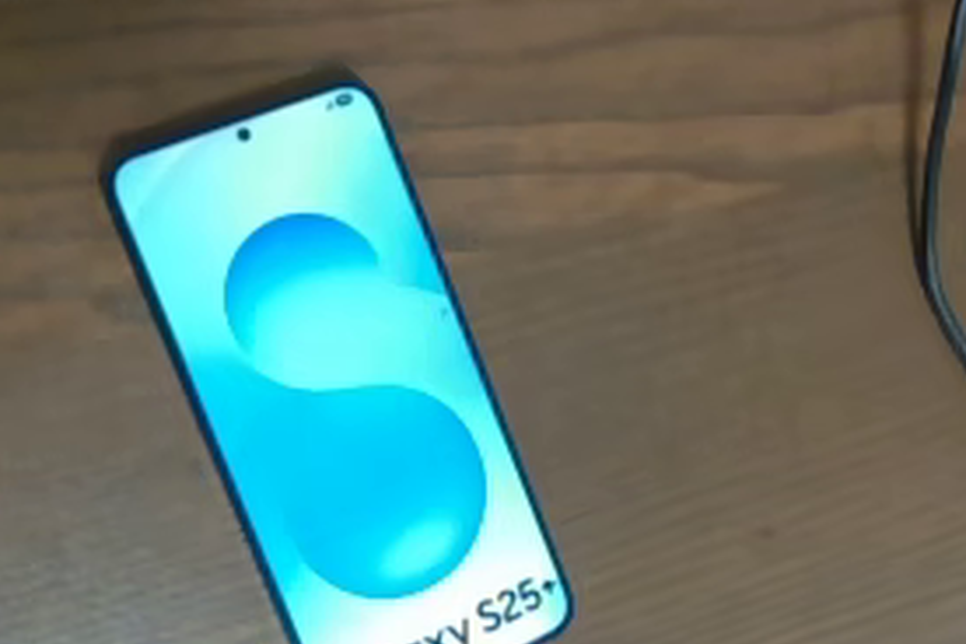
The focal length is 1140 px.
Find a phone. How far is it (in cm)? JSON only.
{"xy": [264, 194], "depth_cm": 28.7}
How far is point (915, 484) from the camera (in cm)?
35.9
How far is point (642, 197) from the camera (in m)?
0.332
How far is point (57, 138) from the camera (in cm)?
27.9
